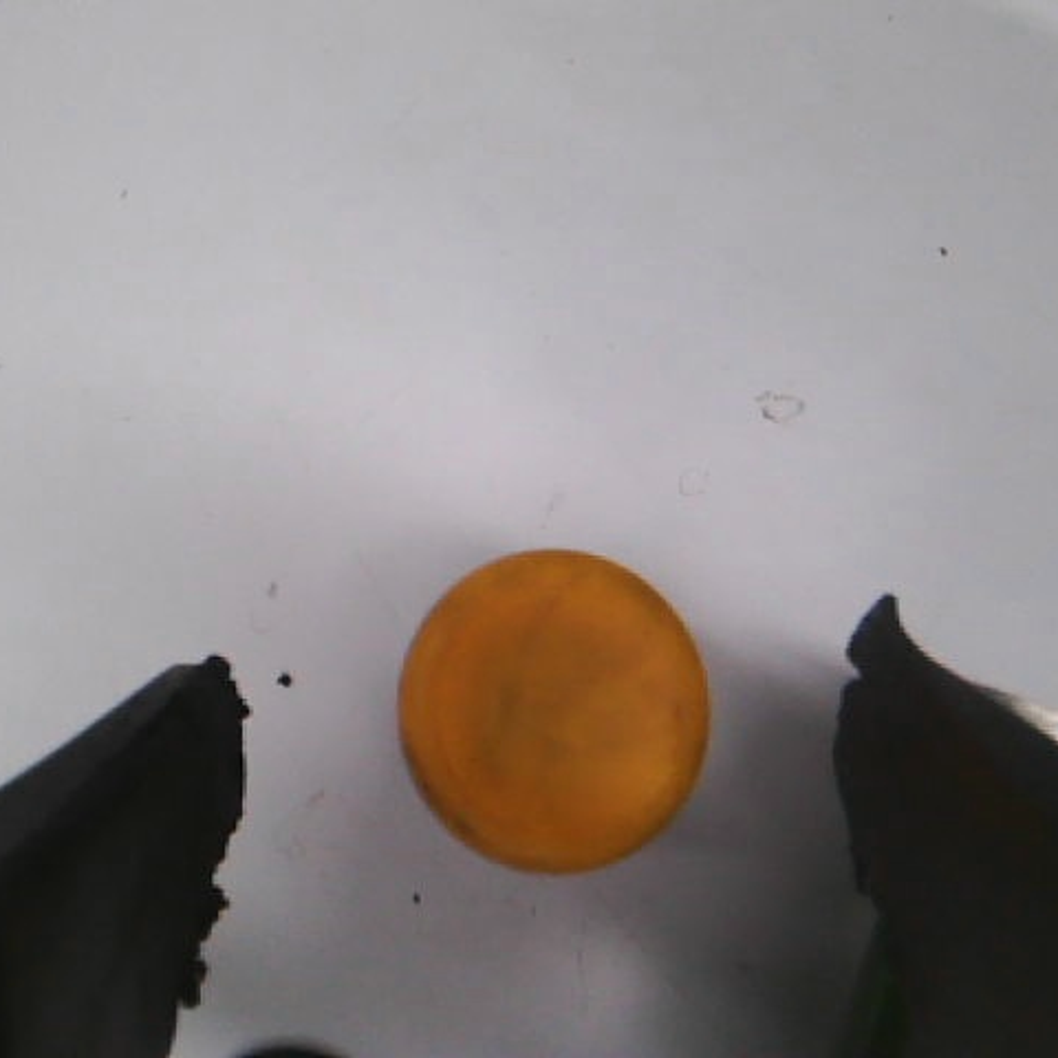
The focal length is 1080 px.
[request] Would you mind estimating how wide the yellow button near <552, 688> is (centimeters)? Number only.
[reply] 3.8
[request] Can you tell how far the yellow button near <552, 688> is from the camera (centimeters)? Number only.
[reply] 13.2
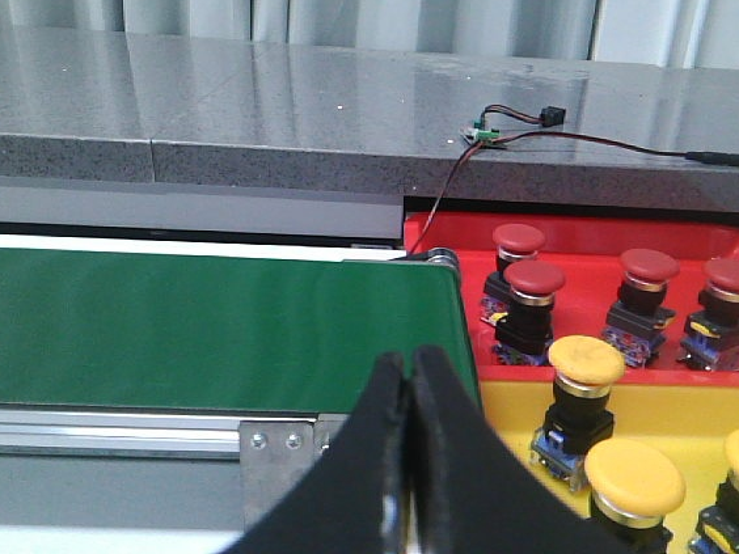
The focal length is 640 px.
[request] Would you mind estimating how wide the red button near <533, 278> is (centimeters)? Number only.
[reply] 3.6
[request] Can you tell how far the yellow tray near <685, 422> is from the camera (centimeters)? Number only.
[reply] 38.7
